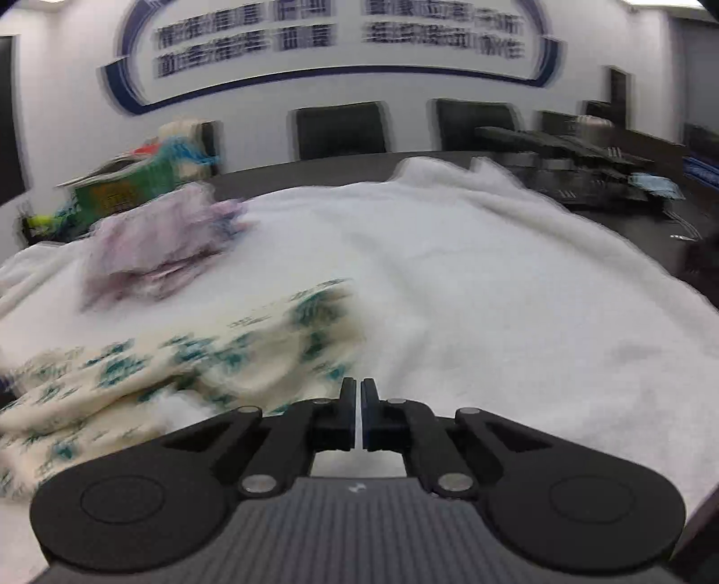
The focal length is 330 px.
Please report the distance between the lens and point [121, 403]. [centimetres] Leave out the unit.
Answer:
16.8
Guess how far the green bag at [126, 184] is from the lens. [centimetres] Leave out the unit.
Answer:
58.2
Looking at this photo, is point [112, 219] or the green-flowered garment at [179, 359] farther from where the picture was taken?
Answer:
point [112, 219]
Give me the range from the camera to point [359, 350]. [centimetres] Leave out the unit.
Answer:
23.6
